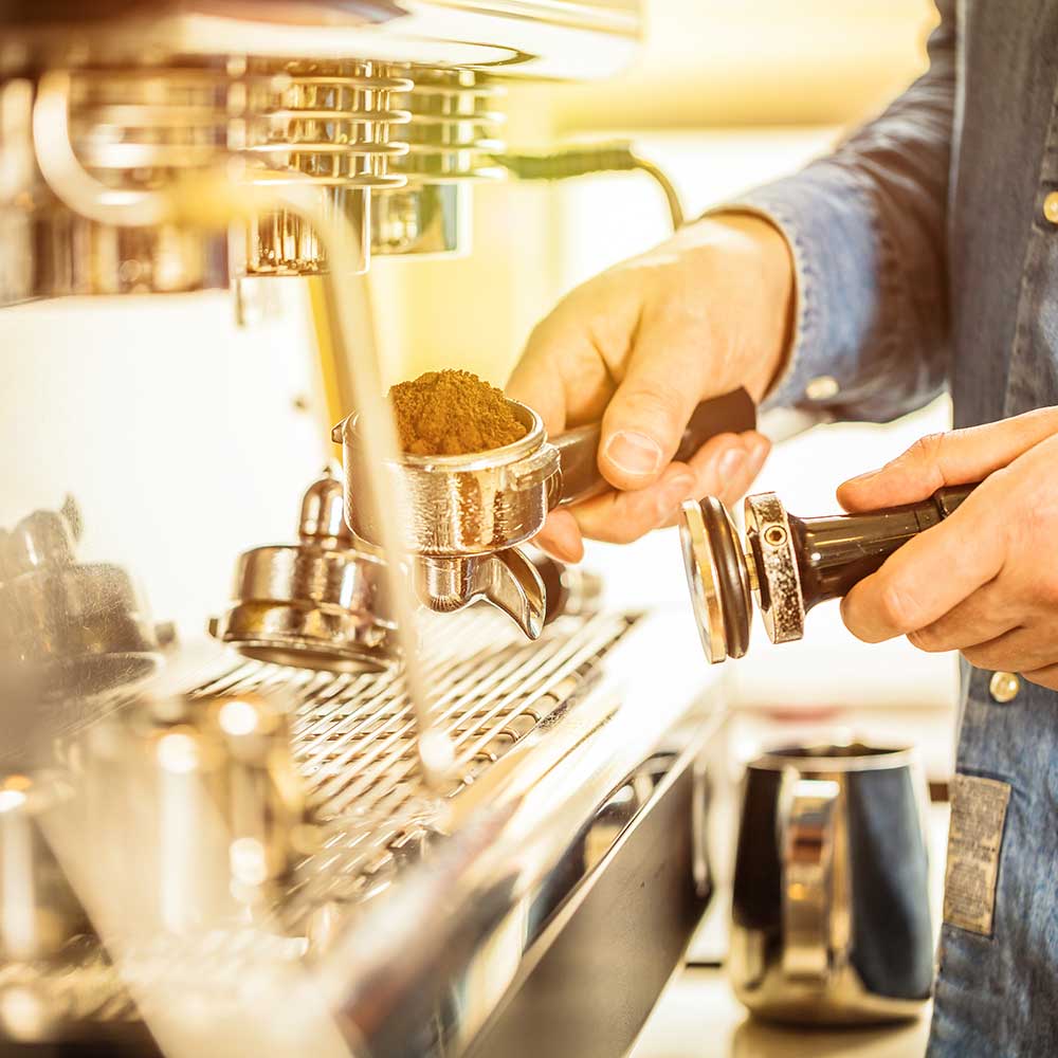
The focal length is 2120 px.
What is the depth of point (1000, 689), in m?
0.816
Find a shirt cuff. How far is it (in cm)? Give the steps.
Pixel: (823, 285)
Opposite edges: (817, 164), (832, 416)
Span in pixels = sqrt((832 - 817)^2 + (416 - 164)^2) = 252 px
True span ≈ 10.7 cm
Depth = focal length * true span / span in pixels = 2120 * 10.7 / 252 = 90.0 cm
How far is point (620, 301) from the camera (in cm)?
81.3
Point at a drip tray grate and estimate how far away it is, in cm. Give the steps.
Pixel: (384, 731)
Opposite edges: (292, 887), (622, 614)
Span in pixels = sqrt((622 - 292)^2 + (887 - 614)^2) = 428 px
True span ≈ 13.8 cm
Depth = focal length * true span / span in pixels = 2120 * 13.8 / 428 = 68.4 cm
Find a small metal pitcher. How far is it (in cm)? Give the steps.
Pixel: (833, 888)
Opposite edges: (831, 1023), (835, 746)
Span in pixels = sqrt((835 - 831)^2 + (1023 - 746)^2) = 277 px
True span ≈ 11.0 cm
Depth = focal length * true span / span in pixels = 2120 * 11.0 / 277 = 84.2 cm
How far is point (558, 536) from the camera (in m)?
0.757
